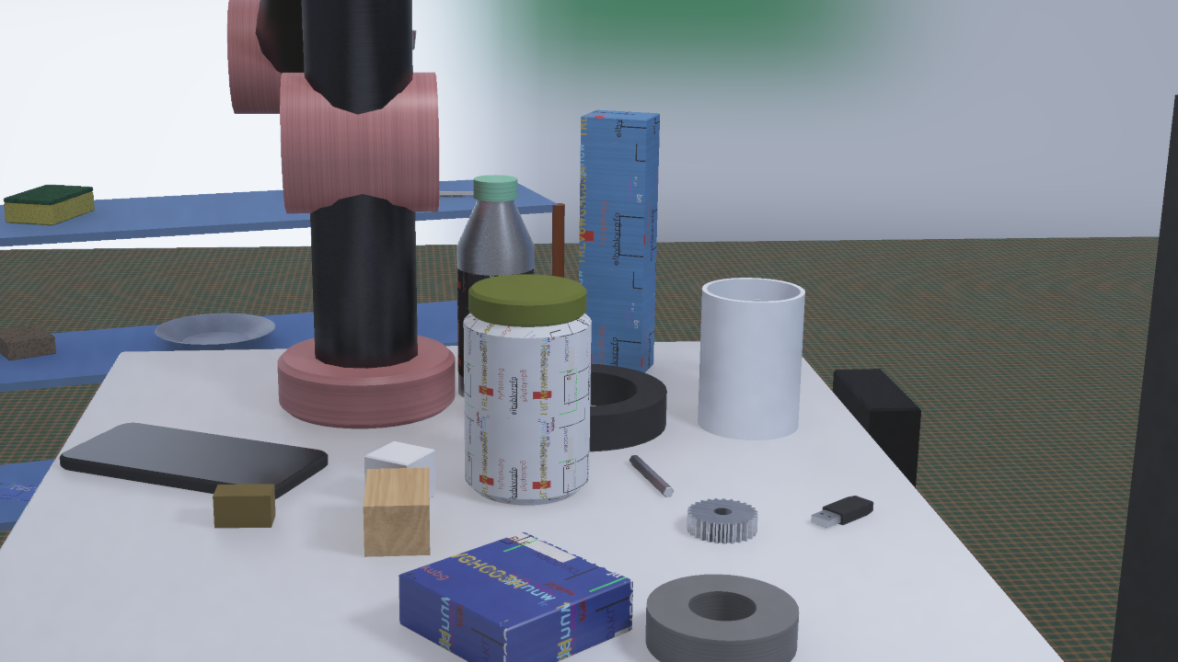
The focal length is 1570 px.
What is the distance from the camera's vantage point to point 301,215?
2113 millimetres

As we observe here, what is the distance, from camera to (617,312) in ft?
3.729

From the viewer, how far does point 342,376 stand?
1021 millimetres

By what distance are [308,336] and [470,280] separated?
120.9 cm

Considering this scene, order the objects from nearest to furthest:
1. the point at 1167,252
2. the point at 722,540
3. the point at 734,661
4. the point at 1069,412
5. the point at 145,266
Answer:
the point at 734,661 → the point at 722,540 → the point at 1167,252 → the point at 1069,412 → the point at 145,266

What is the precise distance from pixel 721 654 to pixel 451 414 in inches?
15.66

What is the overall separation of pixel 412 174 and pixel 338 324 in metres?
0.114

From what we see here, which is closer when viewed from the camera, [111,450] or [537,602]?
[537,602]

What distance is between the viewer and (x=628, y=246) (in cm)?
112.2

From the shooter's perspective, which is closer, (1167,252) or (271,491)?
(271,491)

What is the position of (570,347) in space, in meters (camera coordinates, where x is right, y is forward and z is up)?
(-0.011, 0.882, -0.009)

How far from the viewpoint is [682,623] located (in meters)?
0.717

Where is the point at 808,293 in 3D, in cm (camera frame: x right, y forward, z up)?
(68.2, 487.7, 11.6)

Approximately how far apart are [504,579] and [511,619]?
1.66 inches

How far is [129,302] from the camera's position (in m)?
4.656

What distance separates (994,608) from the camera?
0.781 meters

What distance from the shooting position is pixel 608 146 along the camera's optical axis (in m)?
1.107
